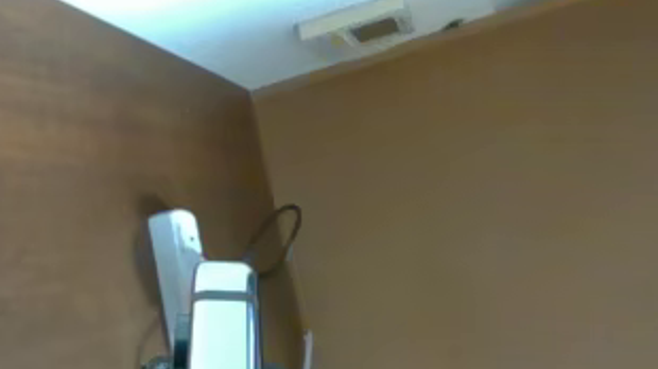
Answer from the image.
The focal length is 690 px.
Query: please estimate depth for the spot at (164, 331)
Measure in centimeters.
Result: The depth is 59.9 cm.
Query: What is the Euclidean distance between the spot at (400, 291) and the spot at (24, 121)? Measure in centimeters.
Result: They're about 60.9 cm apart.
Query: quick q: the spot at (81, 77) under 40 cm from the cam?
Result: No.
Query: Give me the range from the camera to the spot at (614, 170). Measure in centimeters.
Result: I'd estimate 90.1 cm.
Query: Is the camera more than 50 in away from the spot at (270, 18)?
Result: No.
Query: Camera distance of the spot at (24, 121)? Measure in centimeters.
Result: Somewhere near 46.7 cm.
